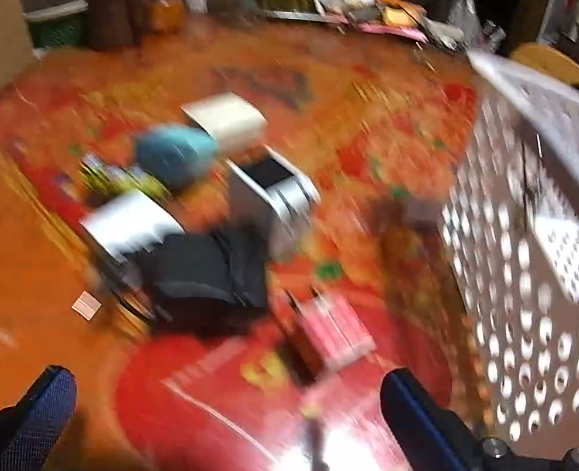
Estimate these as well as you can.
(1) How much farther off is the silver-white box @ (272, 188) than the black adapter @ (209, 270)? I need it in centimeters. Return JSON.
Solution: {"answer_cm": 3.2}
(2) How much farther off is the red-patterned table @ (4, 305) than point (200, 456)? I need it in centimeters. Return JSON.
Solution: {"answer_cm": 2.8}
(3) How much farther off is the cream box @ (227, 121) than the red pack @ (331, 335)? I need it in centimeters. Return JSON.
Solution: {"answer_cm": 11.8}
